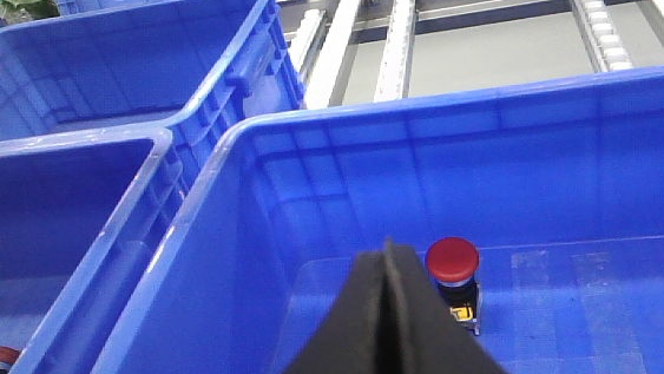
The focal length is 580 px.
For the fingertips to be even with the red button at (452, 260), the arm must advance 264 mm.
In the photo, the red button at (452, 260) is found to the right of the gripper.
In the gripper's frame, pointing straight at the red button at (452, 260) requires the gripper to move down.
